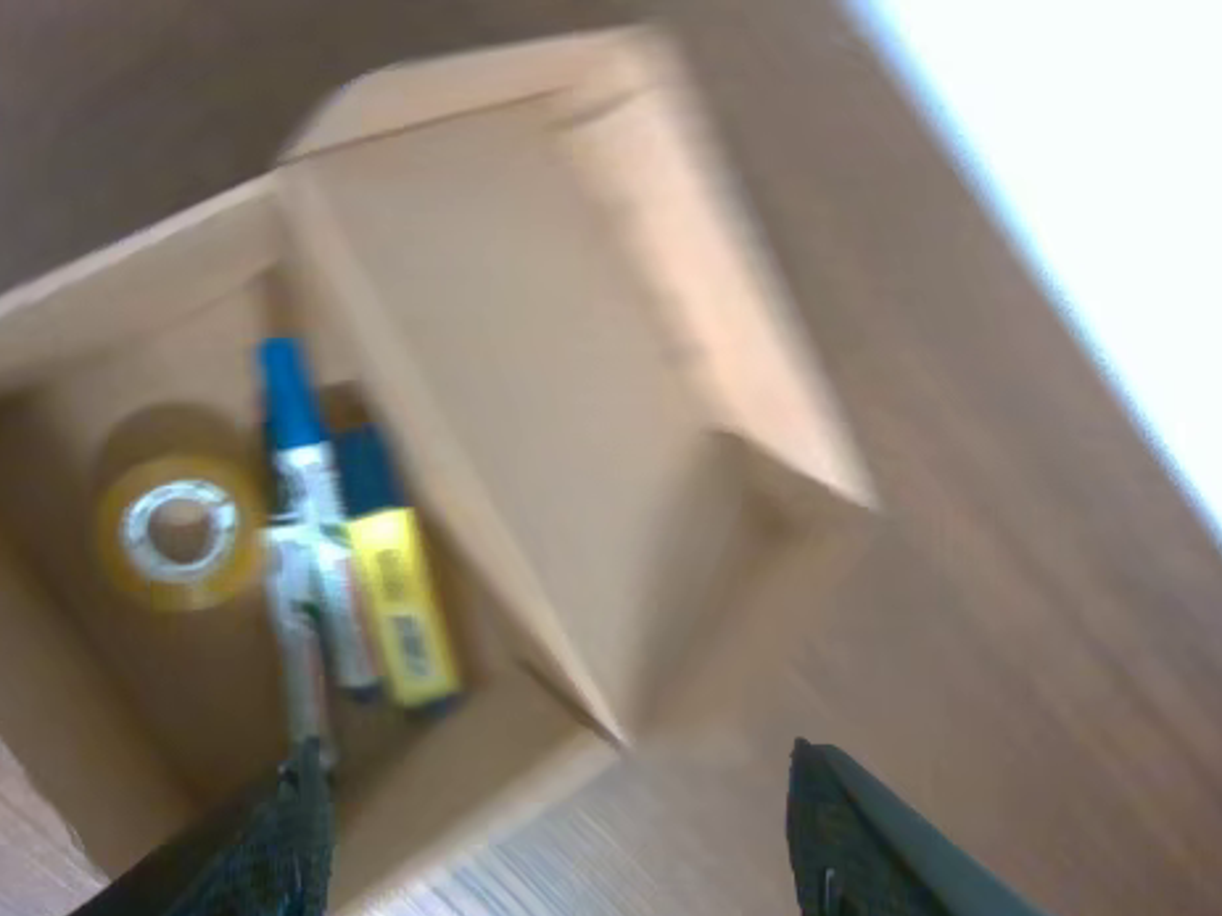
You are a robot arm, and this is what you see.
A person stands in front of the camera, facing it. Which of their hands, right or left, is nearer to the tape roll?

right

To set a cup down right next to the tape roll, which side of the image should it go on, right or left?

left

